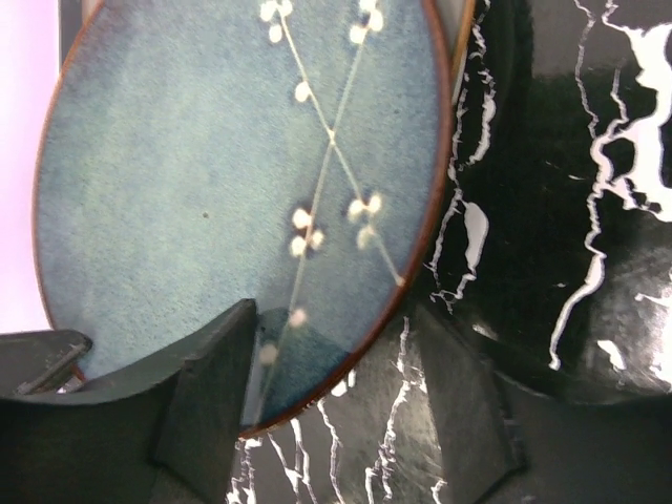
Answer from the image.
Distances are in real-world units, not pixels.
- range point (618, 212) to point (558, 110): 0.04 m
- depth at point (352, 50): 0.14 m
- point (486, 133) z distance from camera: 0.16 m
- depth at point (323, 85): 0.14 m
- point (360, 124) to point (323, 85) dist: 0.02 m
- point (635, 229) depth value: 0.14 m
